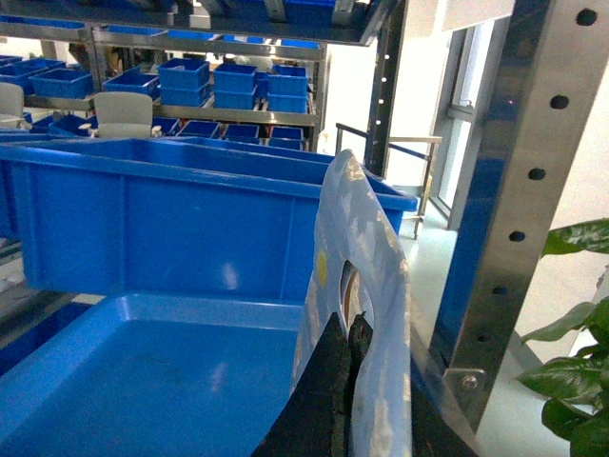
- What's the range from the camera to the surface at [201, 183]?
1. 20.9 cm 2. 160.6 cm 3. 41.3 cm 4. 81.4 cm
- 3
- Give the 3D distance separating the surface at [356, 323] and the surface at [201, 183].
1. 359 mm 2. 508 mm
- 1
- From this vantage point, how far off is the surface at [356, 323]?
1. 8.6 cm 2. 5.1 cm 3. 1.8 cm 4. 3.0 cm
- 1
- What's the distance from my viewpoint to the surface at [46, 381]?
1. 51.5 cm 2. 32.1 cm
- 2
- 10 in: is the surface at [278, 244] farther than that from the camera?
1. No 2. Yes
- 2
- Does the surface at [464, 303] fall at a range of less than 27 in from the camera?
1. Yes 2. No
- 1
